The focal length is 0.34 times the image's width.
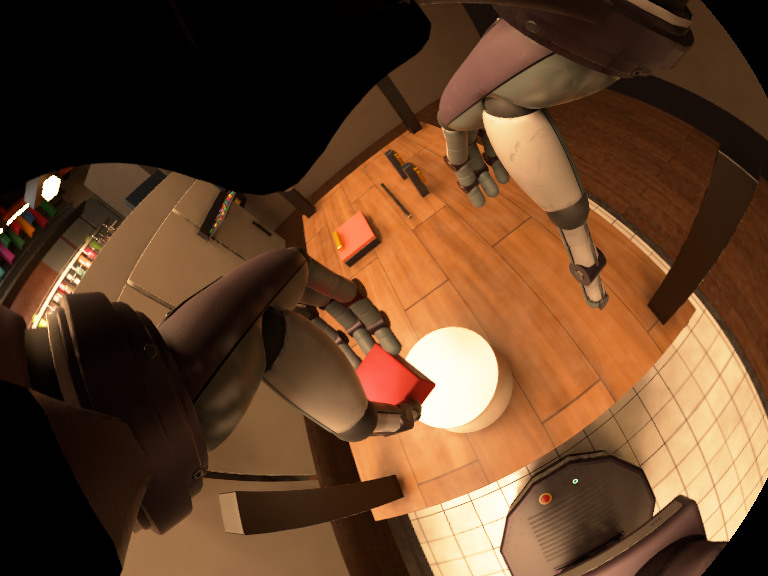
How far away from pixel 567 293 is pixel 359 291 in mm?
408

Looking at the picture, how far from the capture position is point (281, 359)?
0.247 ft

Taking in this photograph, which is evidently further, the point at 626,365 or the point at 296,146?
the point at 626,365

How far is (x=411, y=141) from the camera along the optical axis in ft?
3.111

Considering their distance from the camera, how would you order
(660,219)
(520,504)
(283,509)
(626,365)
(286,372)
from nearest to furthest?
(286,372) → (283,509) → (626,365) → (520,504) → (660,219)

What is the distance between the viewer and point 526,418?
33.3 centimetres

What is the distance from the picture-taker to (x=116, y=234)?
64.0 centimetres

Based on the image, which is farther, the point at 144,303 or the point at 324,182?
the point at 324,182

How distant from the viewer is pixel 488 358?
1.056ft

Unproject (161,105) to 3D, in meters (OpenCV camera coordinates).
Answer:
(-0.019, -0.016, 0.012)

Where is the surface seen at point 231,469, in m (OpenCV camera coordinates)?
(-0.474, 0.564, 0.563)

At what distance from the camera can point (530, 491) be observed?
60.2cm

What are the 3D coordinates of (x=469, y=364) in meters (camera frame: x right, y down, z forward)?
(0.117, 0.104, 0.329)

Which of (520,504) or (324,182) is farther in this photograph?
(324,182)

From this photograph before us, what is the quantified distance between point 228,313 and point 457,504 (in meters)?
1.367

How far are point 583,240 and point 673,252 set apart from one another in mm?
1635

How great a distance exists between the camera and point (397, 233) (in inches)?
28.04

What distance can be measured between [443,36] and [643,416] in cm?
441.2

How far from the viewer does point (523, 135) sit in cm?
7.3

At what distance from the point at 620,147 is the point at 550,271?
195.1cm

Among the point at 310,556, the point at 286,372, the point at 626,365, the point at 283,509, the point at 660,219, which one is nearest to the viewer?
the point at 286,372

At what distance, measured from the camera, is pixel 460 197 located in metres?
0.643

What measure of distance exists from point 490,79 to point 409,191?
756 mm
